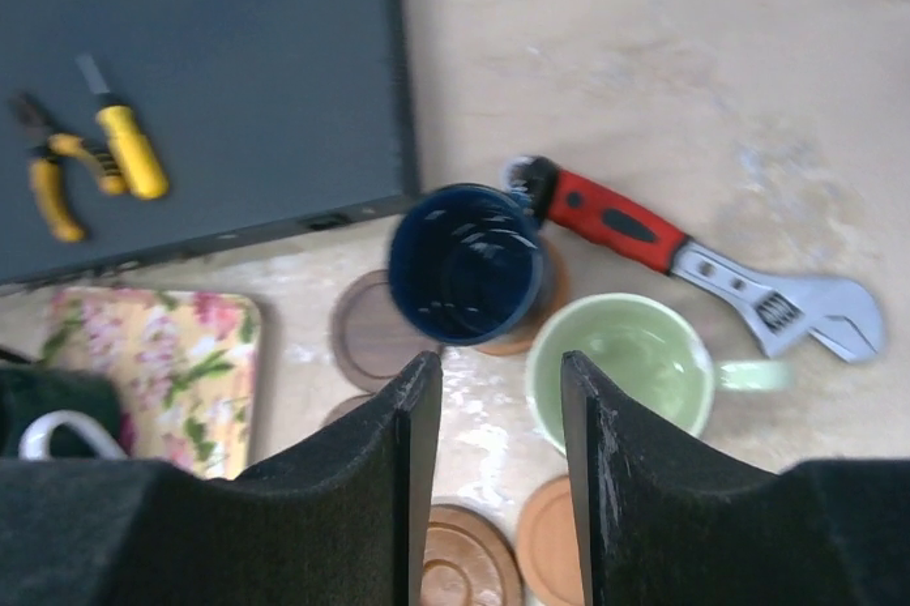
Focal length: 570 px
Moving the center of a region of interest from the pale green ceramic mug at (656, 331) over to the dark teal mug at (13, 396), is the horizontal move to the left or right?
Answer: left
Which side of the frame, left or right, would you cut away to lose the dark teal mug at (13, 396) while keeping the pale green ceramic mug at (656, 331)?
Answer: left
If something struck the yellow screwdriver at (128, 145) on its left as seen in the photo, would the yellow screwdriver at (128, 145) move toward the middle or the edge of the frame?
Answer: the middle
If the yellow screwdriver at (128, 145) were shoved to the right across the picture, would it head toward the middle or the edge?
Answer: the middle
